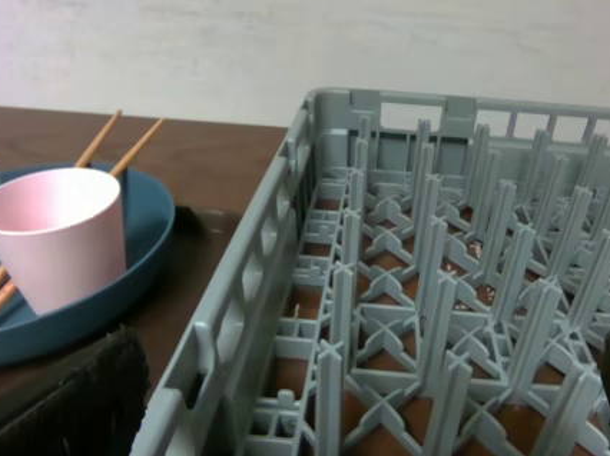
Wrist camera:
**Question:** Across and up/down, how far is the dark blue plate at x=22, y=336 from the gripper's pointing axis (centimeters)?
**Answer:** It's 18.7 centimeters to the left and 10.1 centimeters down.

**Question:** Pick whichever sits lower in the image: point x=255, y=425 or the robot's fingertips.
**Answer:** Point x=255, y=425 is lower in the image.

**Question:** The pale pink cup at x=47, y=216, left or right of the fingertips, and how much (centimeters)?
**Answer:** Approximately 20.9 centimeters to the left.

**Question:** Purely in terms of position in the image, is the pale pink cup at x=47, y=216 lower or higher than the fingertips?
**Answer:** In the image, the pale pink cup at x=47, y=216 appears higher than the fingertips.

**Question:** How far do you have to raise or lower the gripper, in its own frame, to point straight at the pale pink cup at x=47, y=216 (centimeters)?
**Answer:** The TCP, moving up or down in the gripper's own frame to center on the pale pink cup at x=47, y=216, needs to go 6.6 centimeters down.

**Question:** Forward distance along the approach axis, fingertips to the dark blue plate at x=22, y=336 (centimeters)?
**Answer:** Approx. 12.3 centimeters.

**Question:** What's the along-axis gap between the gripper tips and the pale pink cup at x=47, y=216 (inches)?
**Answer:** It's 7.8 inches.

